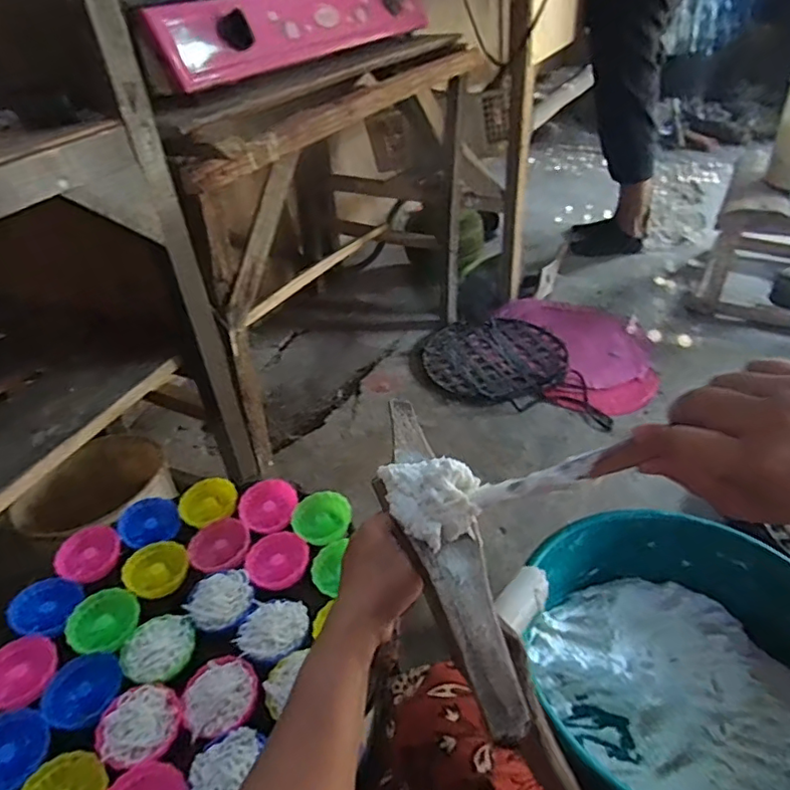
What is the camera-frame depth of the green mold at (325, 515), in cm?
61.5
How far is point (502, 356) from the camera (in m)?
1.500
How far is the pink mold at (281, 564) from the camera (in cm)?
57.4
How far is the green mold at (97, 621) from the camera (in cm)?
53.8
